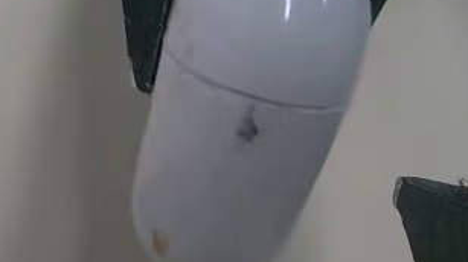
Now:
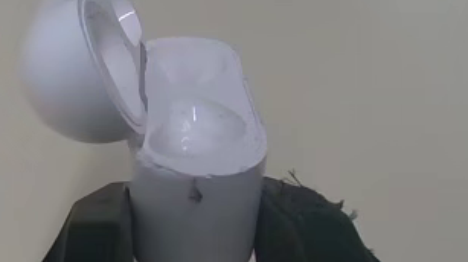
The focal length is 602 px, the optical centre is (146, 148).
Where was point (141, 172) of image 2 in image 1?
moved
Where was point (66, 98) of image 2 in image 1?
moved
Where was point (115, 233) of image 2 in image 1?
on the gripper
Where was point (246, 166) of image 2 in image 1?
moved
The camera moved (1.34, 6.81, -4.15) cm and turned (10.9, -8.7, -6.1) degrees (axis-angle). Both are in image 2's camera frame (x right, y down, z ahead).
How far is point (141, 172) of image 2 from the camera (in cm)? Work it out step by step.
Same point in image 1: it moved, so can't triangulate
Depth ~ 8.4 cm
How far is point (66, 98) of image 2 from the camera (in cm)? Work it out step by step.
Same point in image 1: it moved, so can't triangulate
Depth ~ 8.8 cm
